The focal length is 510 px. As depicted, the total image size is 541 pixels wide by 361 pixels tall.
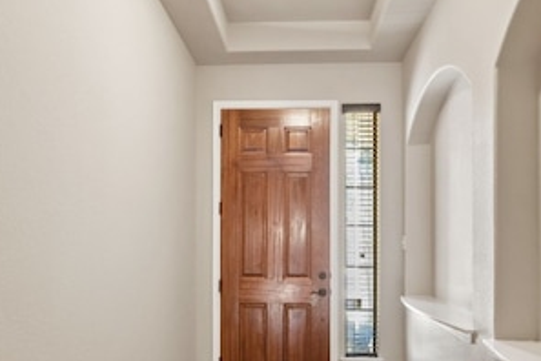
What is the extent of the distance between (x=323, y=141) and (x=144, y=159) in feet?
5.56

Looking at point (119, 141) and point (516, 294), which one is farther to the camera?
point (119, 141)

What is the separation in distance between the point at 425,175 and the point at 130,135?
7.24ft

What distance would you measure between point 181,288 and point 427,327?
1.65 m

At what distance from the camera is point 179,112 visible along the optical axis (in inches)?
141

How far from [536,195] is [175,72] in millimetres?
2355

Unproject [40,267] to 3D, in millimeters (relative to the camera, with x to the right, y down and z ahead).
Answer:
(-703, 271, 1560)

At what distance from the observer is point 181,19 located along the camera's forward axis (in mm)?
3338

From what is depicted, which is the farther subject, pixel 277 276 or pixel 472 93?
pixel 277 276

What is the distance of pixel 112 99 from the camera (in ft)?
7.43

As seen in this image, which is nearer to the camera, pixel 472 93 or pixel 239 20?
pixel 472 93

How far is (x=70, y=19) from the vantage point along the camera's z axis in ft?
6.16

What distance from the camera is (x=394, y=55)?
155 inches

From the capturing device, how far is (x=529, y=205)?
78.0 inches

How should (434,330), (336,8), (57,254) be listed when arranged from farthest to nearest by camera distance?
1. (336,8)
2. (434,330)
3. (57,254)

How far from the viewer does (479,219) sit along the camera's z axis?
222cm

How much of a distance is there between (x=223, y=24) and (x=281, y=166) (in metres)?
1.10

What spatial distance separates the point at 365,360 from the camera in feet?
12.4

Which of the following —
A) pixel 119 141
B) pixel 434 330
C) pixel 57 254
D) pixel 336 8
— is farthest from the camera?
pixel 336 8

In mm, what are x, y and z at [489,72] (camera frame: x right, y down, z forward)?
(892, -426, 2156)

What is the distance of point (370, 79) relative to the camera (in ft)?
13.3

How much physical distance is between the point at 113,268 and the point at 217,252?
1.81 metres

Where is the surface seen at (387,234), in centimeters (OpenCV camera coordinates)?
(89, 42, 385)
